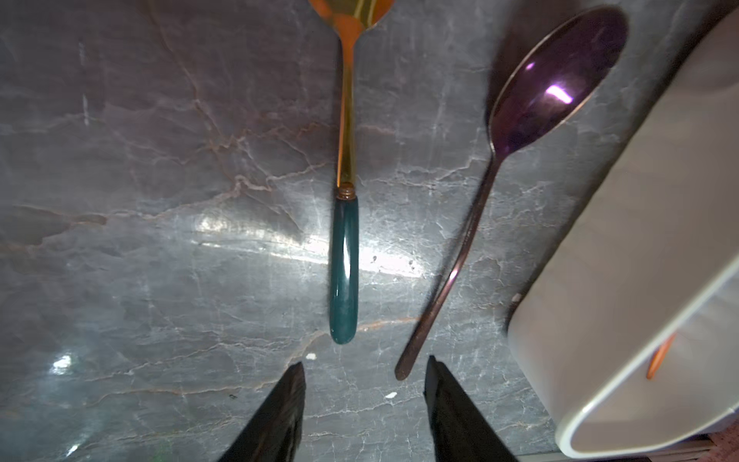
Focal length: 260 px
Getting the TCP in line with the spoon seen at (550, 85) takes 7.2 cm right and 8.9 cm up.
The sideways correction needed to align the end effector with the marbled teal handle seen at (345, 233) is 1.0 cm left.
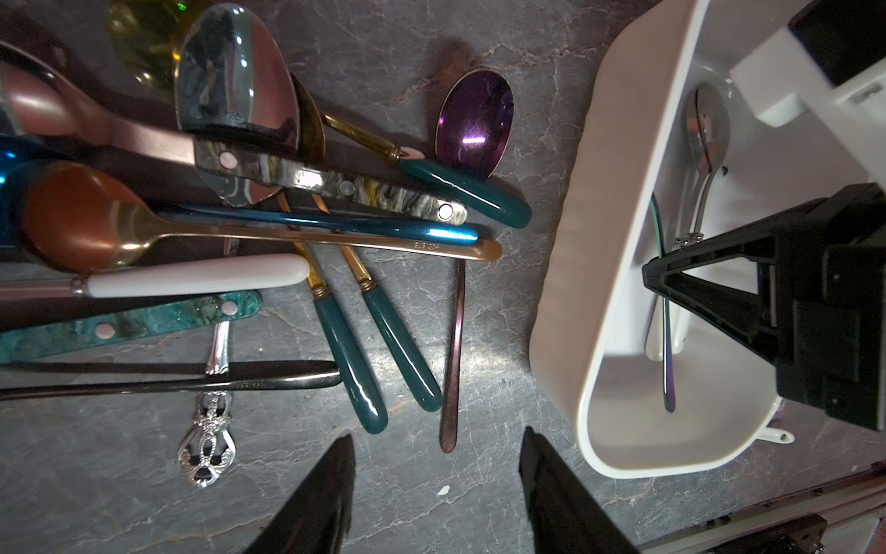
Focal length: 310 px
Getting the TCP in line with the purple spoon seen at (475, 120) takes 1.6 cm right and 8.3 cm up.
